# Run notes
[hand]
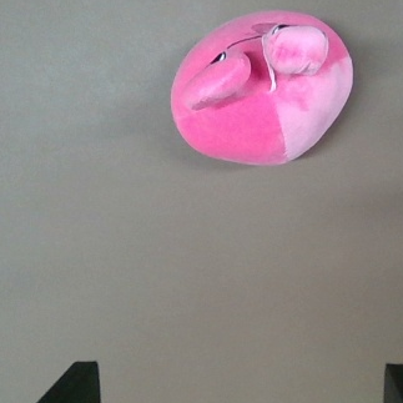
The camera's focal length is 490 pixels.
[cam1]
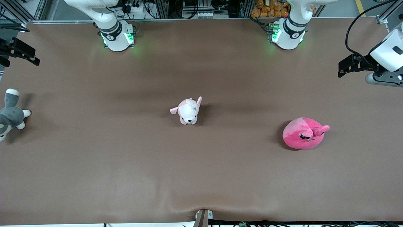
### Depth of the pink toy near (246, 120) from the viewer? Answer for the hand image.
16.5 in

